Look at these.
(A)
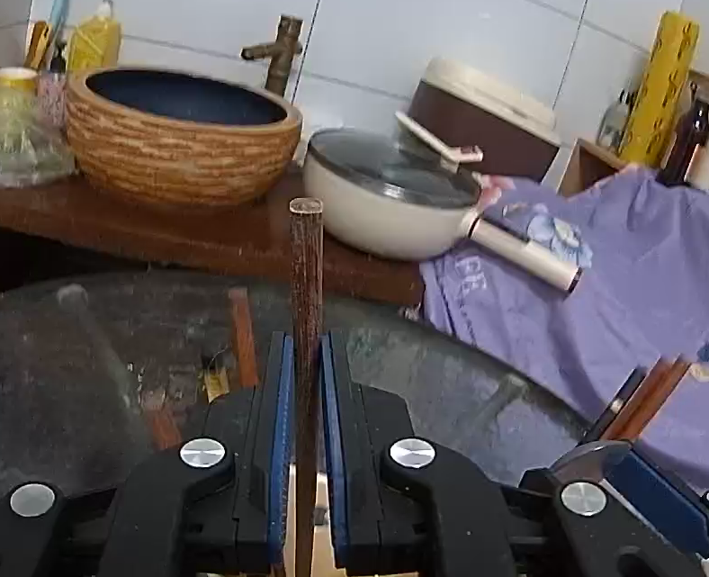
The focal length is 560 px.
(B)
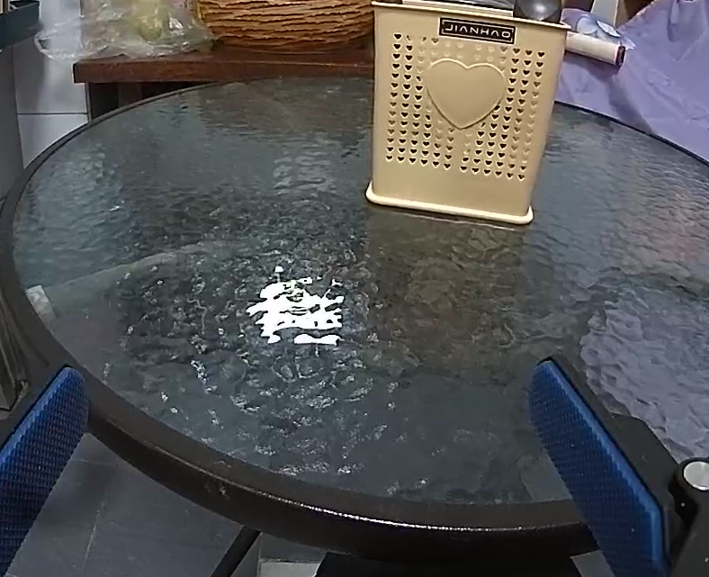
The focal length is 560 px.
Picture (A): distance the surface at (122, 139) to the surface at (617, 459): 683 millimetres
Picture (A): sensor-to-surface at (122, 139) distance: 668 millimetres
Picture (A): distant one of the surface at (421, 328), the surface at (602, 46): the surface at (602, 46)
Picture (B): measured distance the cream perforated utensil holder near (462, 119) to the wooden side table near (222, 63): 645 millimetres
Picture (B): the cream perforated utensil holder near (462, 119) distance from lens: 380 millimetres
